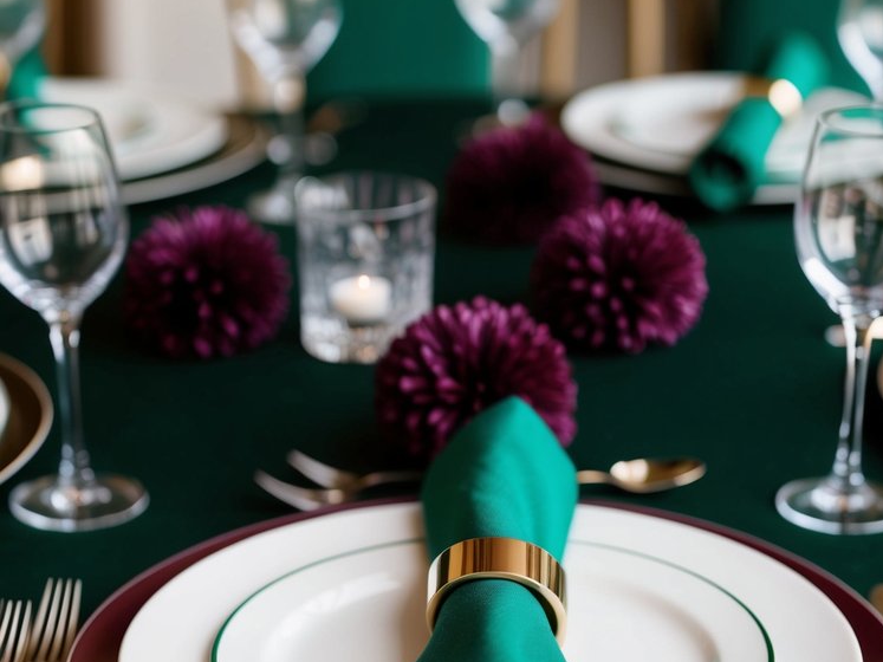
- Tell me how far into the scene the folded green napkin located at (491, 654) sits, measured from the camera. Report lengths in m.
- 0.926 meters
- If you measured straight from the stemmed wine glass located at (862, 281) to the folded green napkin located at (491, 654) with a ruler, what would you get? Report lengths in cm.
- 33.4 centimeters
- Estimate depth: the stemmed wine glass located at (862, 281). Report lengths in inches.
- 46.1 inches
